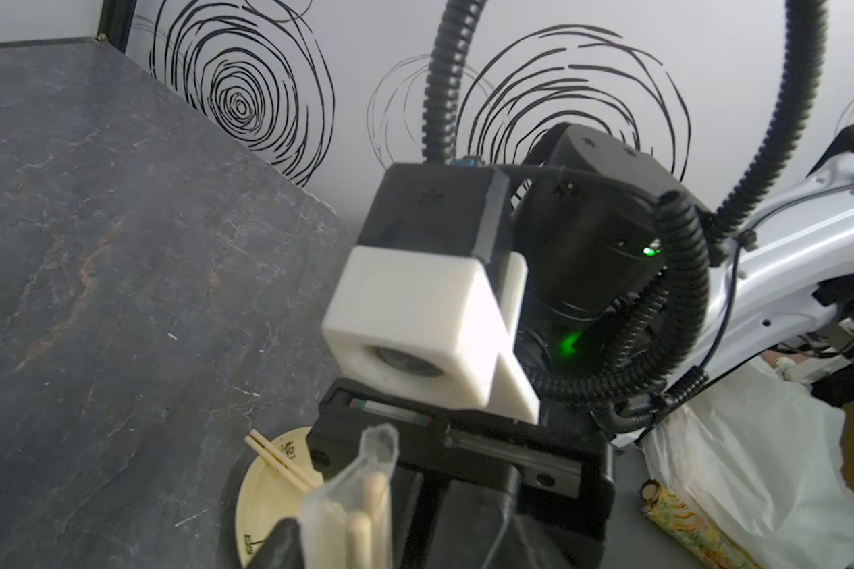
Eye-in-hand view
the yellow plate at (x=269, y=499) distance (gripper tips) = 12 in
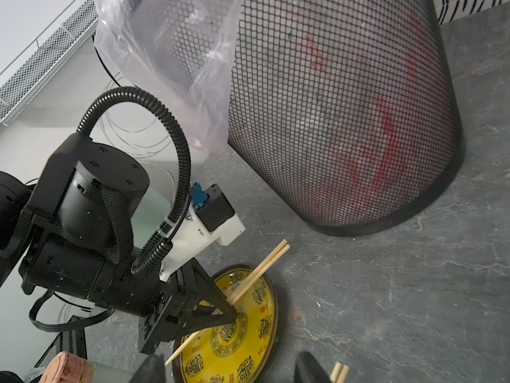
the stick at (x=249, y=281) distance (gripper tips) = 9 in
